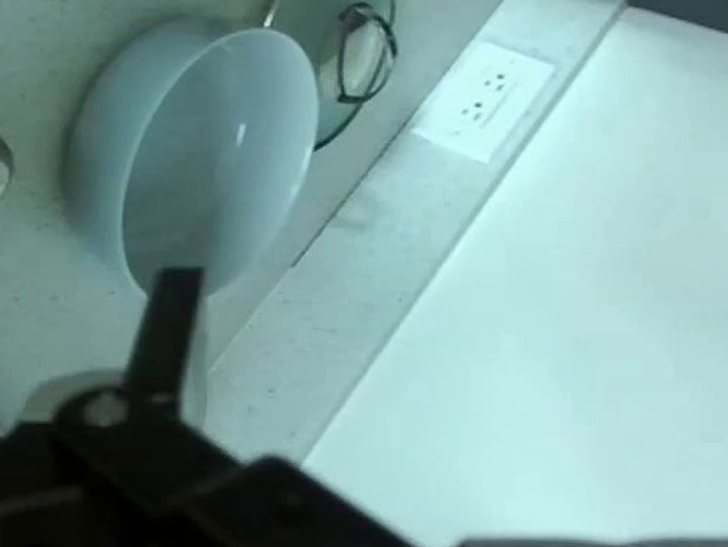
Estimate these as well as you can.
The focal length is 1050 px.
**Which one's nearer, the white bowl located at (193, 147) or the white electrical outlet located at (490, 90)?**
white bowl

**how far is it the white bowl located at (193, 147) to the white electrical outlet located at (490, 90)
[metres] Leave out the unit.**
0.362

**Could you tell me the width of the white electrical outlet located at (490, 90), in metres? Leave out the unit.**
0.084

